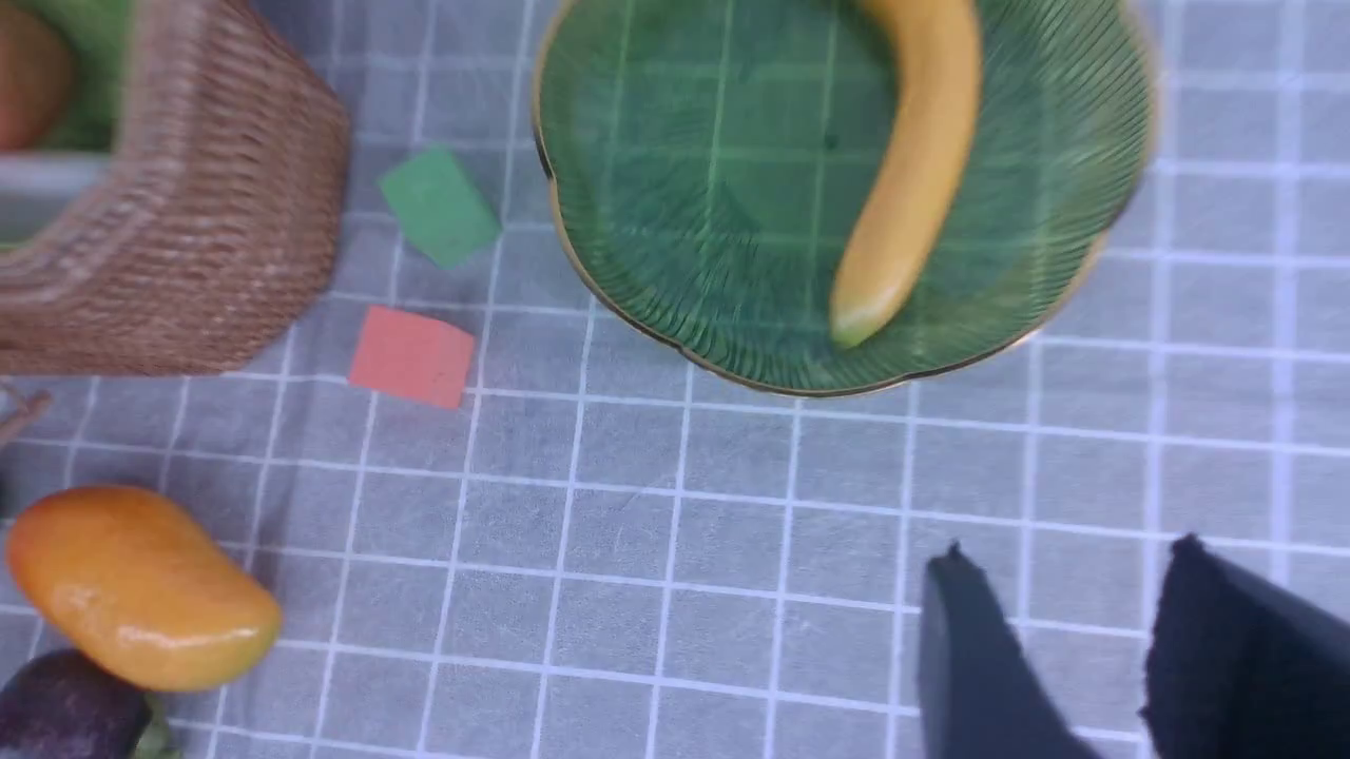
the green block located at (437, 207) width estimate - 3.8 cm
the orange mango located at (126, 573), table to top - 6.0 cm
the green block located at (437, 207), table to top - 3.4 cm
